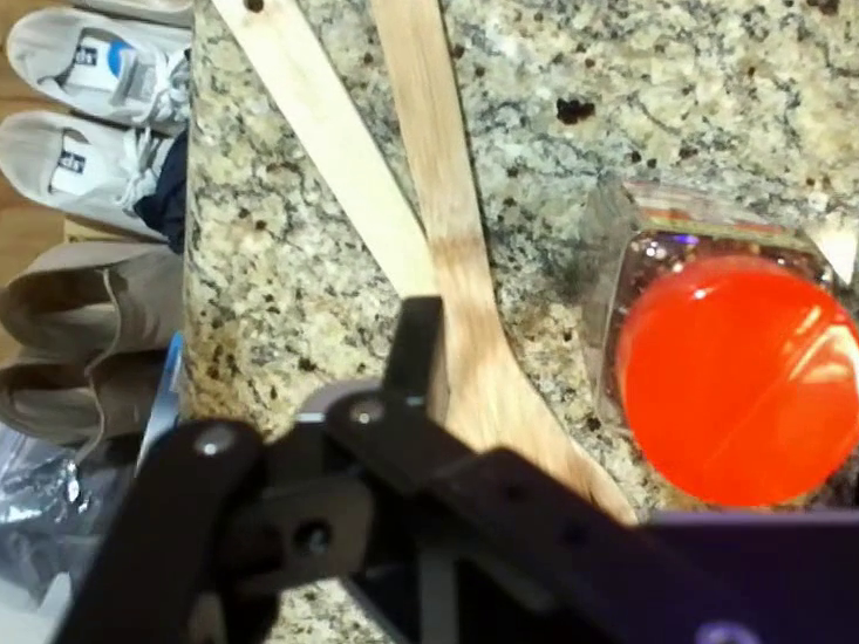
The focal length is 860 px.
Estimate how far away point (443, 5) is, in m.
0.315
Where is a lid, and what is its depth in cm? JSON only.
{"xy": [742, 358], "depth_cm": 18.6}
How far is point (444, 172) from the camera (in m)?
0.314
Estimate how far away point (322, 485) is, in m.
0.111
